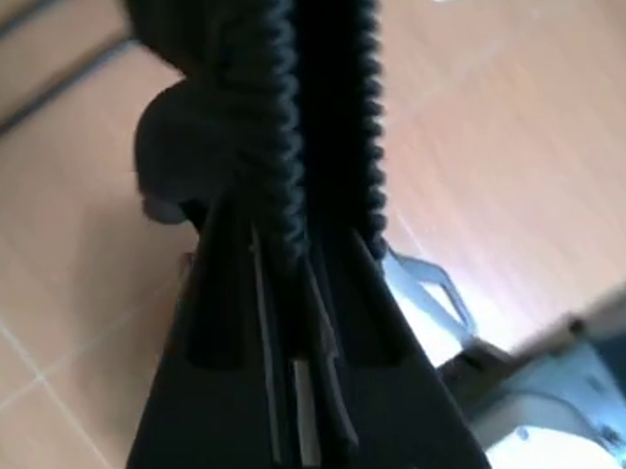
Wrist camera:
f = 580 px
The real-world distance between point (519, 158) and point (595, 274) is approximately 0.33 m.
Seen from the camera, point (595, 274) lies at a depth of 1.47 m.
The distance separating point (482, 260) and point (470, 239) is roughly 0.06 m.
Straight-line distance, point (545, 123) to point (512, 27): 0.24 m.
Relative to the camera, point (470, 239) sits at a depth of 1.39 m.
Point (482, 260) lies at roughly 1.40 m from the camera.
